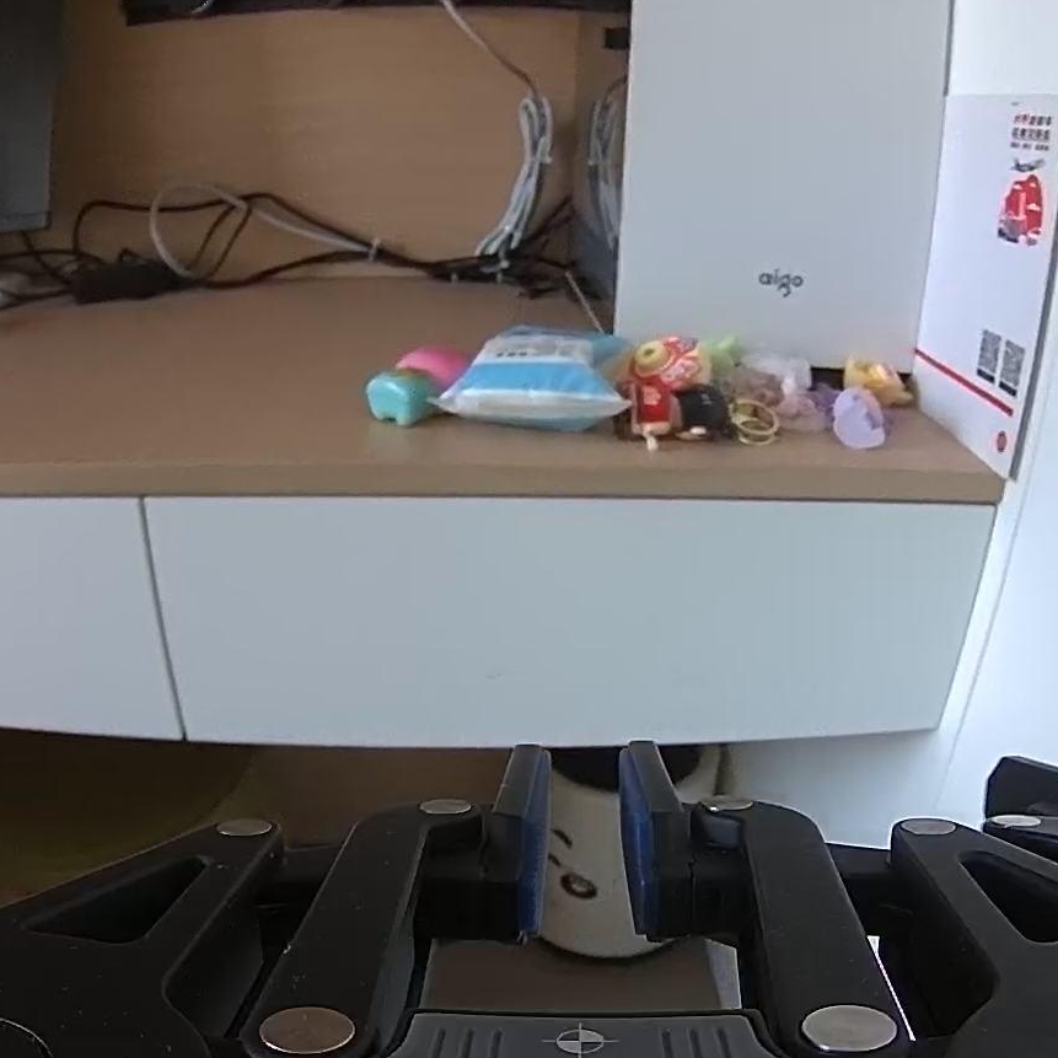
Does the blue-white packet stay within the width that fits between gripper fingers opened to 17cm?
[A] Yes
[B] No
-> A
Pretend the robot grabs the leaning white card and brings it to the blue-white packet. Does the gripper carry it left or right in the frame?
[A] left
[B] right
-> A
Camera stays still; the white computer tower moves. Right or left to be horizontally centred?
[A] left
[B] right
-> A
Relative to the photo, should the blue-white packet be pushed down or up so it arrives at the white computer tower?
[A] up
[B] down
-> A
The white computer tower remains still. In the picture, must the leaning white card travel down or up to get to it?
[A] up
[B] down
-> A
